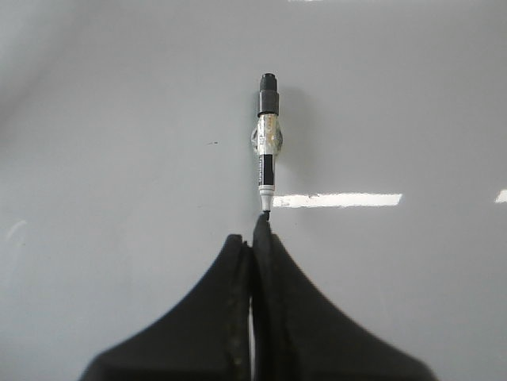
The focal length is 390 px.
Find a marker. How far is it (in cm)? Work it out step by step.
Pixel: (266, 136)
Edge pixels: (267, 73), (267, 218)
Span in pixels = 218 - 73 = 145 px
Real span ≈ 13.5 cm
Depth = focal length · real span / span in pixels = 390 · 13.5 / 145 = 36.3 cm
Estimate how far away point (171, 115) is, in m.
0.38
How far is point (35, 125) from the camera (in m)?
0.38
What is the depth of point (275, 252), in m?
0.11
